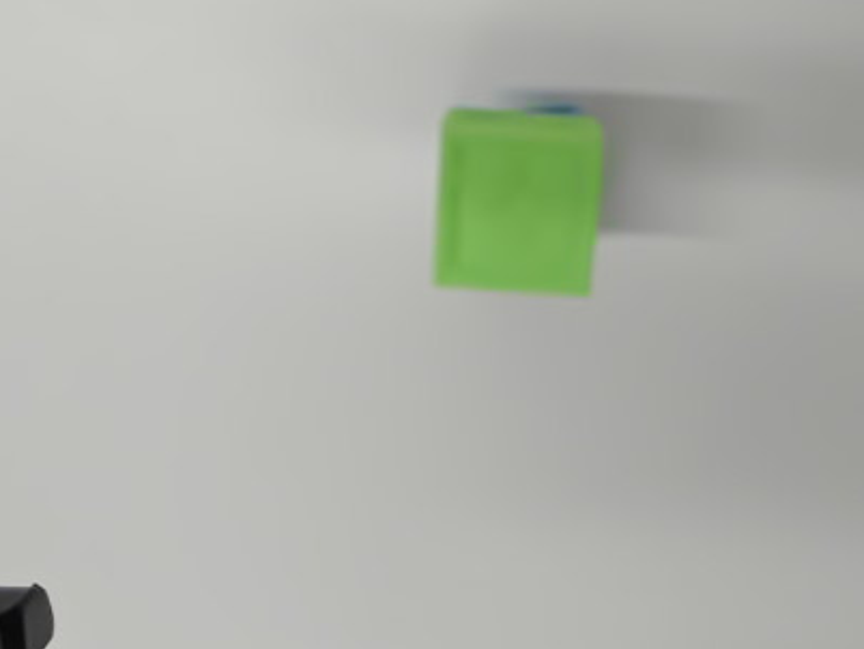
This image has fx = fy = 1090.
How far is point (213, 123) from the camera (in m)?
0.458
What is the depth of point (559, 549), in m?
0.512
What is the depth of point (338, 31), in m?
0.446
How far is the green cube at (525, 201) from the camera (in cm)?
36.3
